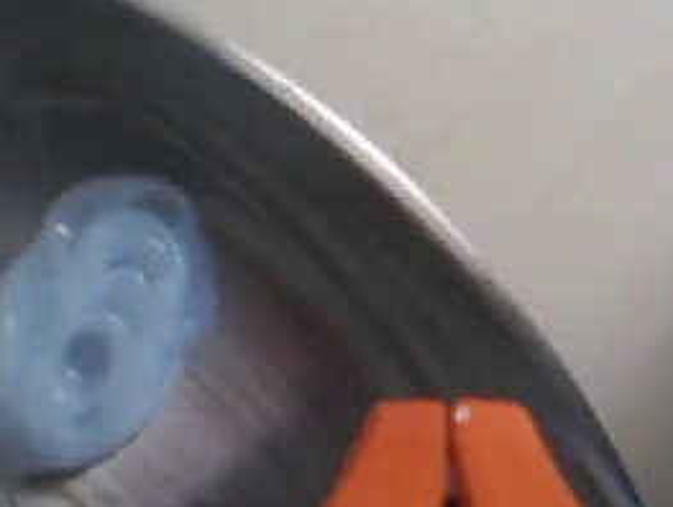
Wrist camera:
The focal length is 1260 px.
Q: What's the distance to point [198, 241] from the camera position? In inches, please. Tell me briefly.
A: The image puts point [198, 241] at a depth of 6.0 inches.
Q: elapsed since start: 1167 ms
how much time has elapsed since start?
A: 1167 ms
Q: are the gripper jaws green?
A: no, they're orange
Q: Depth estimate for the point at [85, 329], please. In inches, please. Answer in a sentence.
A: The estimated depth of the point at [85, 329] from the camera is 5.9 inches.
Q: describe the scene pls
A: A pale blue, translucent lump with dimples sits in a dark, shiny round metal dish or pan. Orange gripper jaws poke in from the bottom edge, and a plain beige surface is visible outside the rim. The image is fairly blurry.
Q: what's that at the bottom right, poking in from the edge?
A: the gripper's jaws
